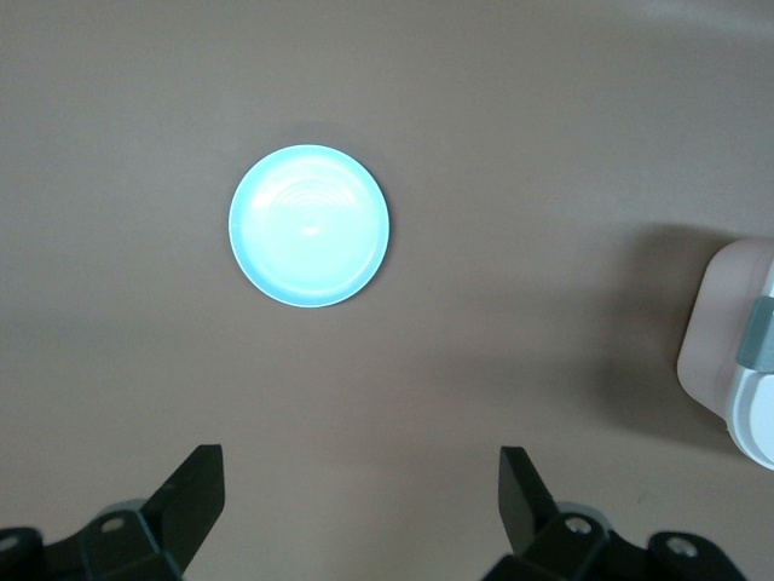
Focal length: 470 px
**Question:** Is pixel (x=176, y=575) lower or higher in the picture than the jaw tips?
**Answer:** lower

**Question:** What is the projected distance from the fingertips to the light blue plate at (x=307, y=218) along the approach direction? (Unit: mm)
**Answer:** 397

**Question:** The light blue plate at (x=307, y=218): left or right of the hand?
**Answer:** left

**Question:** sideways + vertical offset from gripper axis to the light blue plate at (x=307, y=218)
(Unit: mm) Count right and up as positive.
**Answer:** [-88, 118]

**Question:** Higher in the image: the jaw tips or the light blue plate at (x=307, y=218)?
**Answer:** the light blue plate at (x=307, y=218)

